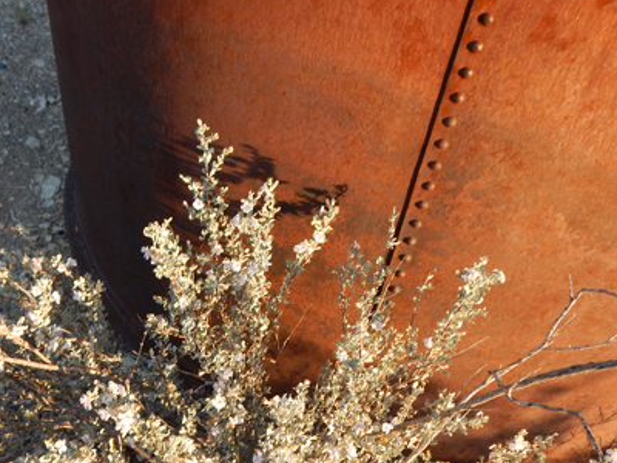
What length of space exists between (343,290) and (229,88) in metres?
0.76

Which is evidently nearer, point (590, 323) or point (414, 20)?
point (414, 20)

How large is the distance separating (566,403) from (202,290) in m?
1.60

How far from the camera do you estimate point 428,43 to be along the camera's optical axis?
4.78 feet

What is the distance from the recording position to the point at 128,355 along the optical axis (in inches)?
94.3

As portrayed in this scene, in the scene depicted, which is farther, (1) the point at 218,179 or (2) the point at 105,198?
(2) the point at 105,198

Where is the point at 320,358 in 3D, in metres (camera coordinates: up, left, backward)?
(-0.54, -0.04, -2.22)

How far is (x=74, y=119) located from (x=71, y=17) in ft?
1.58

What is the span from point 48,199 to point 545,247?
3428 millimetres

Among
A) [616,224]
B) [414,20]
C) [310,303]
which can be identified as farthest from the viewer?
[310,303]

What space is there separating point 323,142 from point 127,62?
30.3 inches

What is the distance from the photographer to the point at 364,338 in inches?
68.1

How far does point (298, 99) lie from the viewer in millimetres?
1615

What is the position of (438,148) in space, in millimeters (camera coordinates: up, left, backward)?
(230, -361, -1594)

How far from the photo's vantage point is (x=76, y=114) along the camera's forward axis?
90.4 inches

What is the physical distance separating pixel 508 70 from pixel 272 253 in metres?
0.94

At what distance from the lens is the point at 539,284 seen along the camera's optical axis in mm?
1834

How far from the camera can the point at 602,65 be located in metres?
1.43

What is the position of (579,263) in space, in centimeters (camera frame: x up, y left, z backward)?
(-11, -83, -178)

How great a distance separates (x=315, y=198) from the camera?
177 cm

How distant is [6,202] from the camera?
3.77 meters

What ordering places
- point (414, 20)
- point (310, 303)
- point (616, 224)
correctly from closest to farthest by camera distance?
1. point (414, 20)
2. point (616, 224)
3. point (310, 303)
